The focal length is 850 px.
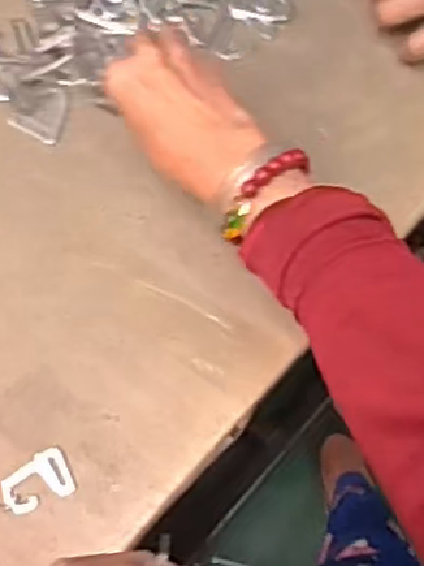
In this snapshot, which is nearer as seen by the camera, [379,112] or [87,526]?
[87,526]

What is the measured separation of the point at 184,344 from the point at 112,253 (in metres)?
0.079

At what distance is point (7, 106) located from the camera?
1.985ft

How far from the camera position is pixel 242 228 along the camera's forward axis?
0.461 metres

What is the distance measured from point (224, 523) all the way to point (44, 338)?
0.765 meters

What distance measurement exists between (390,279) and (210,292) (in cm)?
18.1

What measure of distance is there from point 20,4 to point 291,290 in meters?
0.335

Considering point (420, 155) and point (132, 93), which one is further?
point (420, 155)

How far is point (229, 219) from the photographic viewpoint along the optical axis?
461 mm

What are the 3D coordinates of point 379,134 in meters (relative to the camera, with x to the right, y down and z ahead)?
(0.113, -0.099, 0.589)

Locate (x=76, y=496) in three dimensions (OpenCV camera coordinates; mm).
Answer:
(-83, 130, 508)

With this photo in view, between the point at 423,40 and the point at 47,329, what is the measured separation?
0.310m

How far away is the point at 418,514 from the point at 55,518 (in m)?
0.233

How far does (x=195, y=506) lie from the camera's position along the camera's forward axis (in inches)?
47.15

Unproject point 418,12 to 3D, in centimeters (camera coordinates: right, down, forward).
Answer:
(13.4, -17.4, 57.9)

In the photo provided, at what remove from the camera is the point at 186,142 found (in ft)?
1.597

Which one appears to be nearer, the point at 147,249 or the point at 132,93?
the point at 132,93

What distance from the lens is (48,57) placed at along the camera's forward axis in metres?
0.610

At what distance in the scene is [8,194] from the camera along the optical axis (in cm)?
58.1

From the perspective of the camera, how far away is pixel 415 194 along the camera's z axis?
22.71 inches

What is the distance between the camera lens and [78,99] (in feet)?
1.997
